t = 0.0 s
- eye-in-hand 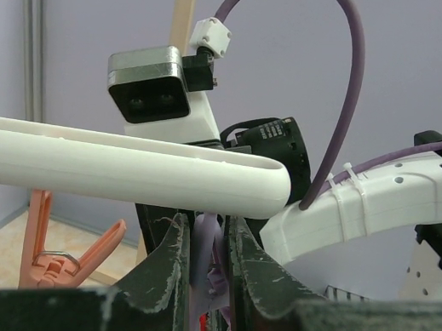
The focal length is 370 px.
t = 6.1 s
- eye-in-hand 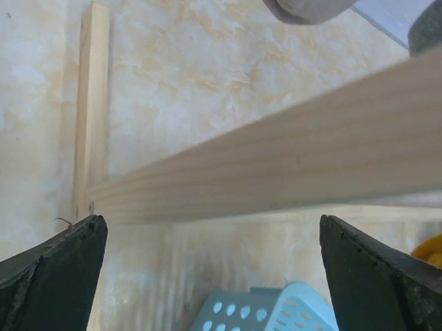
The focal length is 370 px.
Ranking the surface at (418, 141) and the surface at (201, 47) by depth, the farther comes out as the surface at (201, 47).
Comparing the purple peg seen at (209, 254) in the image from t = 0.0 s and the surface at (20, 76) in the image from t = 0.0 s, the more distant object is the surface at (20, 76) in the image from t = 0.0 s.
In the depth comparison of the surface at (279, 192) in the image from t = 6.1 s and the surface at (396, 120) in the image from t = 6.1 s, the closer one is the surface at (396, 120) in the image from t = 6.1 s.
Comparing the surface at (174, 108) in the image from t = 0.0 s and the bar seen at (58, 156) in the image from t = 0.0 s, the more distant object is the surface at (174, 108) in the image from t = 0.0 s.
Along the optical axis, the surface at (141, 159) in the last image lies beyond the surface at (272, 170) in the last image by 17cm.
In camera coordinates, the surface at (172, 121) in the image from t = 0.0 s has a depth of 23cm.
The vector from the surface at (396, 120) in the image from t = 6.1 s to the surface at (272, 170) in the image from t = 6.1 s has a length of 3cm.
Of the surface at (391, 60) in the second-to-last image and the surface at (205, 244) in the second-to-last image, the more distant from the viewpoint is the surface at (391, 60) in the second-to-last image.
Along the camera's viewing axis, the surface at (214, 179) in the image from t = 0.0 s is 11cm out.
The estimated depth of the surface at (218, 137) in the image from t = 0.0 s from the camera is 24cm.
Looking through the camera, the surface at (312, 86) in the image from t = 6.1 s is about 40cm away.
